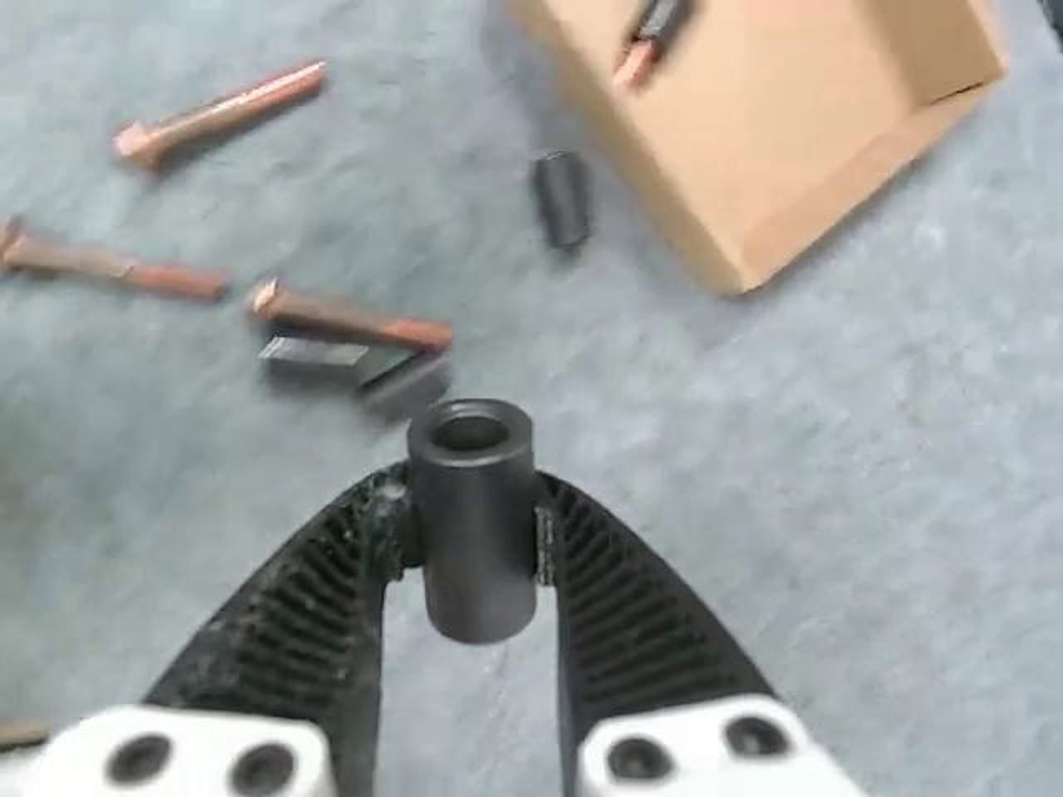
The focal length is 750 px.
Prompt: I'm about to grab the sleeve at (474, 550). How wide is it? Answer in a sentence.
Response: From the image, the width of the sleeve at (474, 550) is estimated at 18mm.

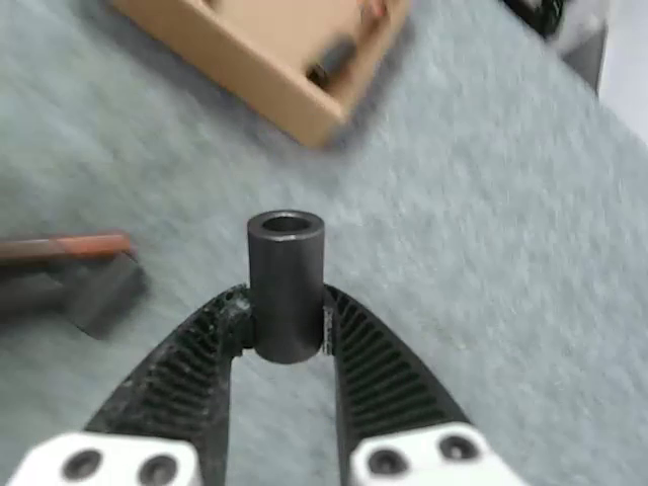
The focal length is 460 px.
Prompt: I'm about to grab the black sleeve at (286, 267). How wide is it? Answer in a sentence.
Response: From the image, the width of the black sleeve at (286, 267) is estimated at 19mm.

